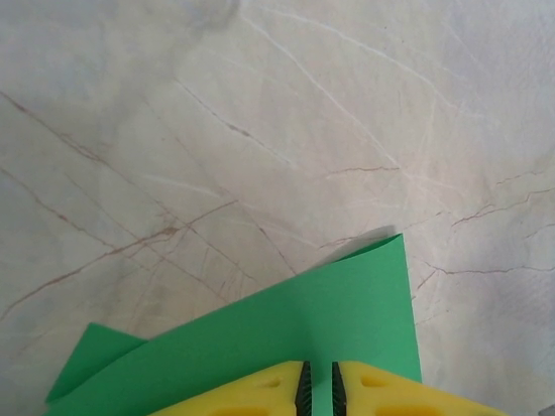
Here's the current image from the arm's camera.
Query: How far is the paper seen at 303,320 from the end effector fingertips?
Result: 1.5 cm
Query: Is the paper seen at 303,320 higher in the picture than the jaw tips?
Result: yes
